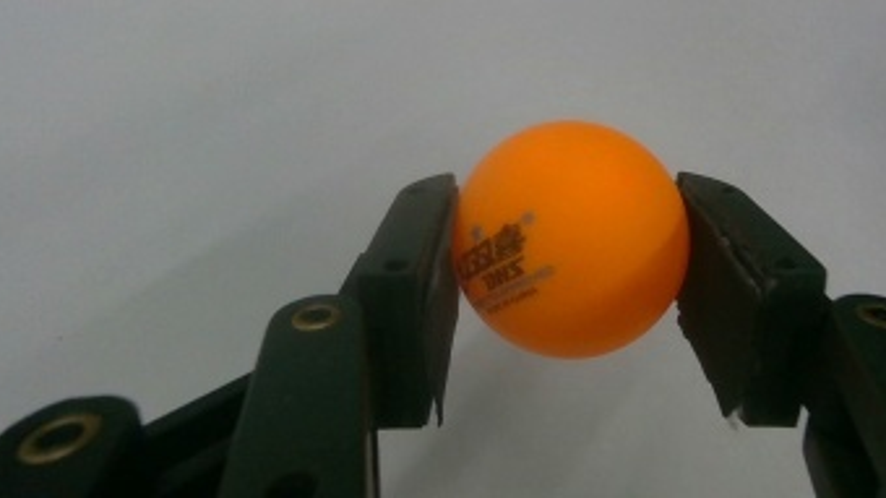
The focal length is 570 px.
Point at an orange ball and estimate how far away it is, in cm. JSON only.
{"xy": [569, 230], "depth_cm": 6.9}
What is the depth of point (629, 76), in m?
0.221
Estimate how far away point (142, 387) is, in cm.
12.5
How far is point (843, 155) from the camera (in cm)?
22.8
